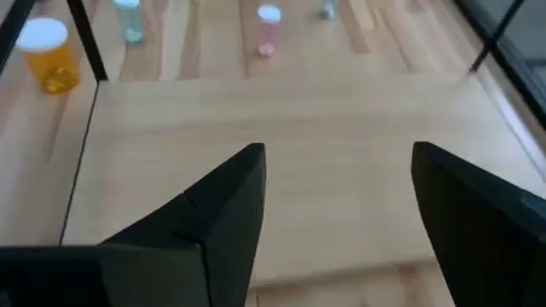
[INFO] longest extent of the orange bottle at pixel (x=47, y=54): 7.8 centimetres
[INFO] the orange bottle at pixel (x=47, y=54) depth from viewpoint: 36.7 centimetres
